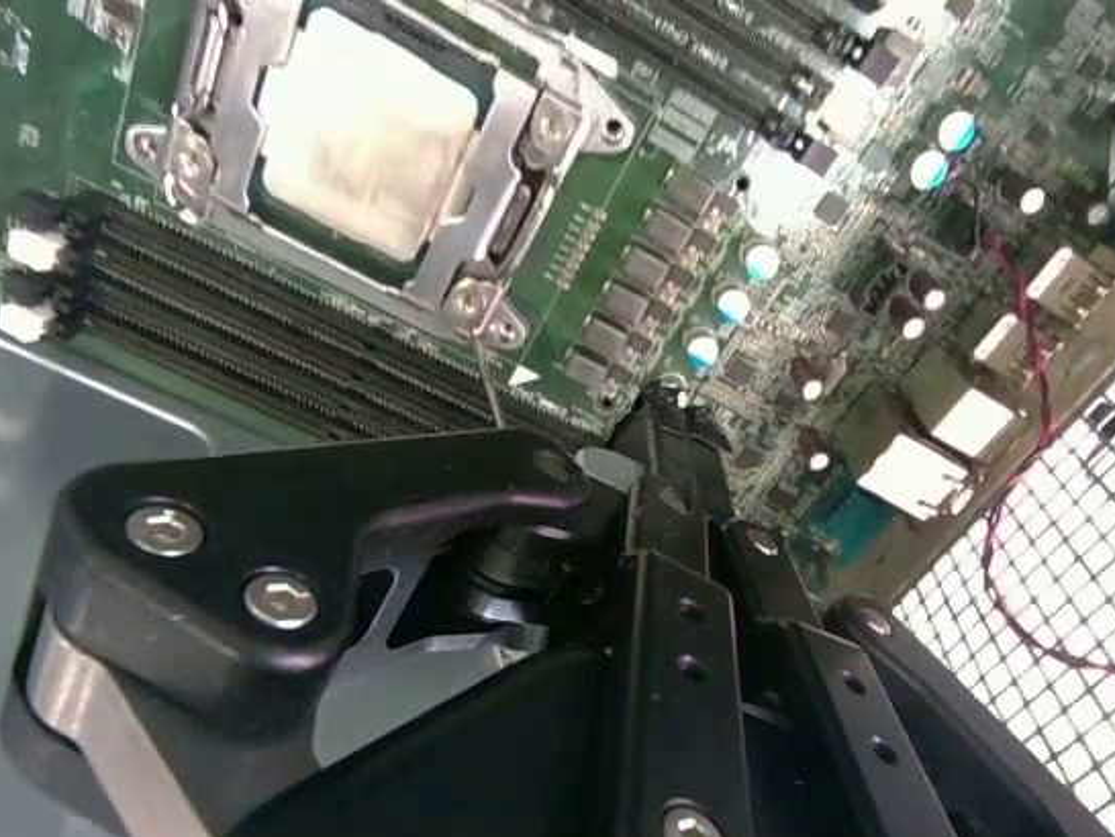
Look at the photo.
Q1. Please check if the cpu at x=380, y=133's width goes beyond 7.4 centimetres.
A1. No.

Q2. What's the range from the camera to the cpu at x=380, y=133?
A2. The camera is 17.8 centimetres from the cpu at x=380, y=133.

